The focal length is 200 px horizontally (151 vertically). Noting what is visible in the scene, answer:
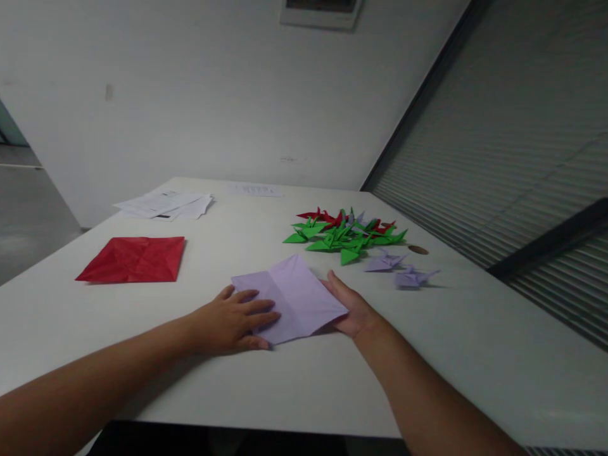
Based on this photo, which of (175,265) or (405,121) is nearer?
(175,265)

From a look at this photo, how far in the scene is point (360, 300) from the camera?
1.232ft

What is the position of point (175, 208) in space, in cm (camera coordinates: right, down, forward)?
(-47.3, -9.6, 65.4)

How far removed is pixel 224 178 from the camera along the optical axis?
1090mm

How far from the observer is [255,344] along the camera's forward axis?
31.4 centimetres

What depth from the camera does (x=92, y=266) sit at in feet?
1.102

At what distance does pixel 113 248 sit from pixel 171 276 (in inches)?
7.75

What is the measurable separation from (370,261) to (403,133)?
0.938 m

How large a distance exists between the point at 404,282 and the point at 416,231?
0.427 metres

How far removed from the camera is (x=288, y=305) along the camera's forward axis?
0.407m

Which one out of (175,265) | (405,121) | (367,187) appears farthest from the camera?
(367,187)

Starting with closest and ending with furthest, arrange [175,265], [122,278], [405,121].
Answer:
[122,278]
[175,265]
[405,121]

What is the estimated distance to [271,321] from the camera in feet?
1.203

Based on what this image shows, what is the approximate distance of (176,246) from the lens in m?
0.481

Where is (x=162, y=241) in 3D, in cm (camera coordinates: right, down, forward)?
(-38.7, 4.8, 47.5)

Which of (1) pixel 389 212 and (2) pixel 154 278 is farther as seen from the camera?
(1) pixel 389 212

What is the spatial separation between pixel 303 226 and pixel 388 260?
0.261 m

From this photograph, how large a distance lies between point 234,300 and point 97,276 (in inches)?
11.79

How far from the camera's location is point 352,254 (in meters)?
0.607

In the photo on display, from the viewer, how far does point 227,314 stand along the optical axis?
0.323 m

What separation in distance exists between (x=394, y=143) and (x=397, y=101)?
260 mm

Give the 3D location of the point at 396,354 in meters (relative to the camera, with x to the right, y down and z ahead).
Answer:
(0.121, 0.232, 0.325)

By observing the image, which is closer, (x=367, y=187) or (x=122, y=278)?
(x=122, y=278)
